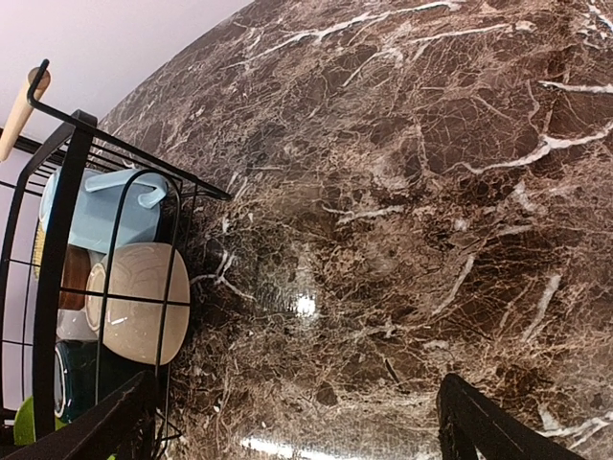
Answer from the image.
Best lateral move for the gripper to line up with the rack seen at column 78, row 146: left.
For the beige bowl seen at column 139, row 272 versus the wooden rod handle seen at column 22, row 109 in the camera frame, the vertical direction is down.
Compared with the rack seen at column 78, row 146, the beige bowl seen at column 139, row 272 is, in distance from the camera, farther.
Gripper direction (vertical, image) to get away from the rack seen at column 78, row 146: down.
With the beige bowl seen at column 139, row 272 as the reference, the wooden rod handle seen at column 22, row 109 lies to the left in the picture.
